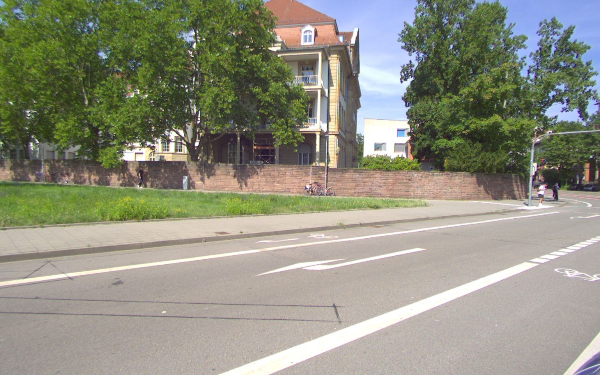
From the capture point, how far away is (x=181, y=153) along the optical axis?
68465mm

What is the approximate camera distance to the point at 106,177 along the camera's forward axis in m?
35.2

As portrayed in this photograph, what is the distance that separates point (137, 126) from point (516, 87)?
33653 millimetres

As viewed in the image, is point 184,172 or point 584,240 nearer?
point 584,240

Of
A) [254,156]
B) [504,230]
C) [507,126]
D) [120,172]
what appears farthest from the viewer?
[254,156]

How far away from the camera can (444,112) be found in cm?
3956

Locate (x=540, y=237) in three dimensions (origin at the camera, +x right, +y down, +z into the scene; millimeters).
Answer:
(7059, 1407, 11951)

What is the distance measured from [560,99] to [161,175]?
33.7 meters

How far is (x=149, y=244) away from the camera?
28.1ft

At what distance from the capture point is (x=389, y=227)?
13.6 metres

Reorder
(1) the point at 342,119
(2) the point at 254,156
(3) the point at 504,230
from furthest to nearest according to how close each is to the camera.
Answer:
(1) the point at 342,119
(2) the point at 254,156
(3) the point at 504,230

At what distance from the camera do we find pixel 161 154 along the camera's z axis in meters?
67.8

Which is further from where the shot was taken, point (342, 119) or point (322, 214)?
point (342, 119)

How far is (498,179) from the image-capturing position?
35.8 meters

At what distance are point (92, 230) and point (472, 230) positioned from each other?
38.1ft

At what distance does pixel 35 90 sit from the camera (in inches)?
1196

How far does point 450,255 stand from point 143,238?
684cm

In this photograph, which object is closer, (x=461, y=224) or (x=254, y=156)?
(x=461, y=224)

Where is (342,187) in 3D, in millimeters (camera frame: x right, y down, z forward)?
(3302, 2, 31015)

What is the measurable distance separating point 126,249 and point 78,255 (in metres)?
1.06

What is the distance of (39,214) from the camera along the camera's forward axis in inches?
406

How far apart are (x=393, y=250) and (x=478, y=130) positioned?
28994 millimetres

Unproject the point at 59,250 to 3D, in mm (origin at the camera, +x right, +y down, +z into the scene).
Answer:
(-4740, 1202, 7307)
